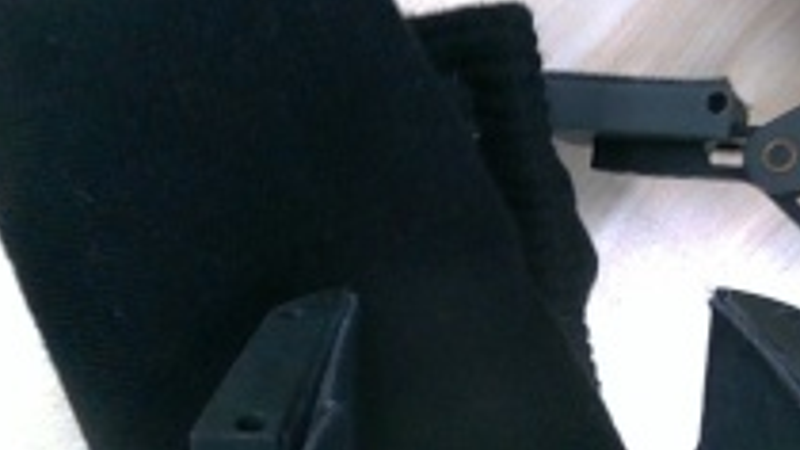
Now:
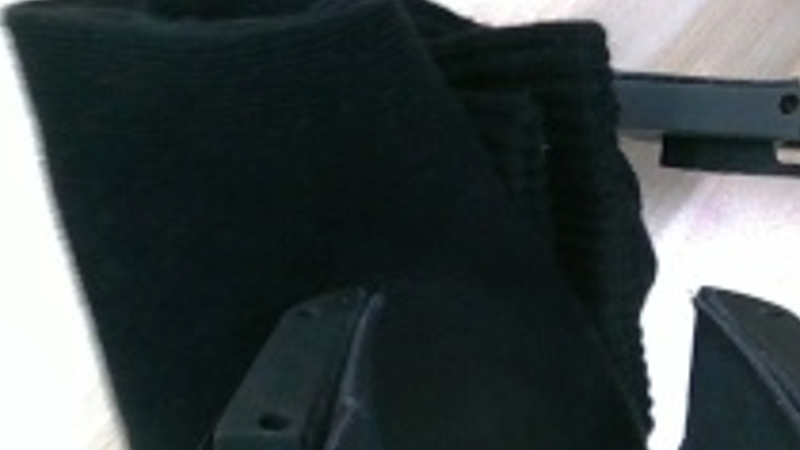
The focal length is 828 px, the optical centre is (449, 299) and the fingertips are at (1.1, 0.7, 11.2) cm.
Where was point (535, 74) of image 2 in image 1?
[461, 57]
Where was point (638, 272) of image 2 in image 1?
[581, 268]
